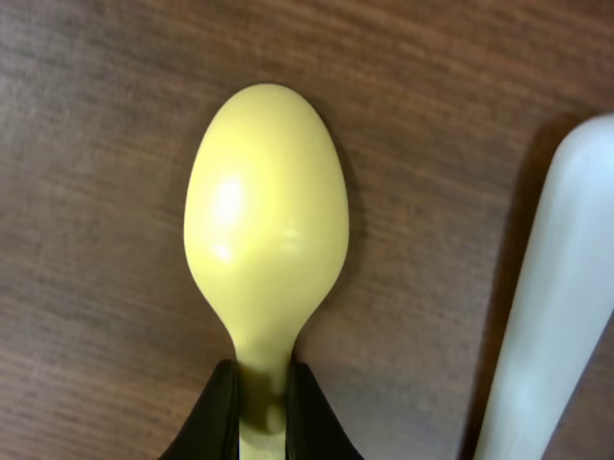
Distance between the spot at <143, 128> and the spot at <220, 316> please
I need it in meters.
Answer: 0.044
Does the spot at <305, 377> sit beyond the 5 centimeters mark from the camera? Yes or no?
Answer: yes
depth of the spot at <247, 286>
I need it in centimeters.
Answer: 8.2
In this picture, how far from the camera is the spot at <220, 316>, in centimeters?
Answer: 8.7
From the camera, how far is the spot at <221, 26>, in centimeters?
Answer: 8.5
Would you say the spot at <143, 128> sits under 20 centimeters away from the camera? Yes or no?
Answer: yes
